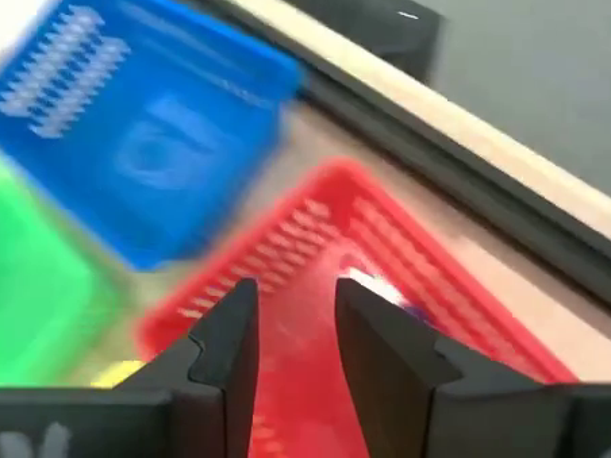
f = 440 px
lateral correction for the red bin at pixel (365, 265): Right
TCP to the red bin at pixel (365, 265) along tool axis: 9.4 cm
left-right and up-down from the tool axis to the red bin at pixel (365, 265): 4.3 cm to the right, then 4.0 cm down
